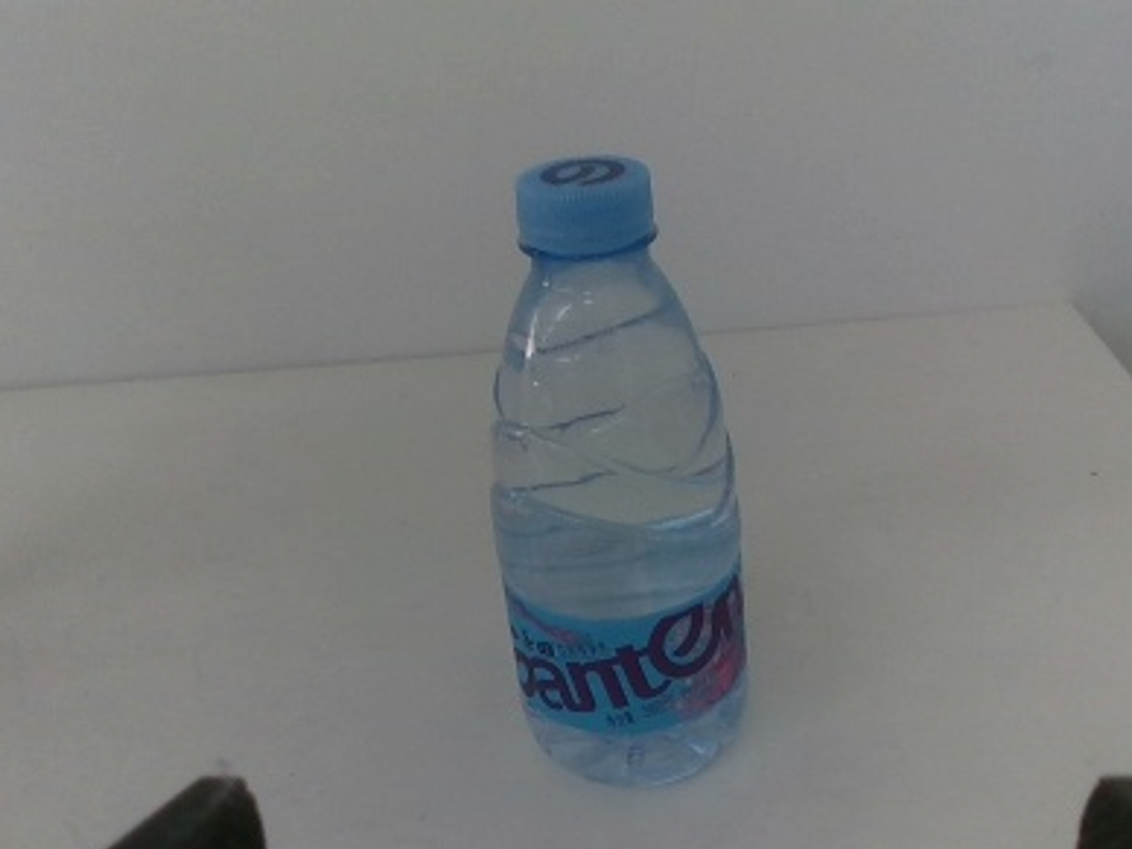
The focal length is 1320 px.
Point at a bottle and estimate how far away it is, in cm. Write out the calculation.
Pixel: (614, 456)
Edges: (581, 158), (641, 782)
Size in pixels = sqrt((641 - 581)^2 + (782 - 158)^2) = 627 px
Real size: about 16.5 cm
Distance from the camera = focal length * real size / size in pixels = 1320 * 16.5 / 627 = 34.7 cm
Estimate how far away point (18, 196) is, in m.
0.600
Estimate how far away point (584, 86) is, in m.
0.582
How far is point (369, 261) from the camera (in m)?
0.620
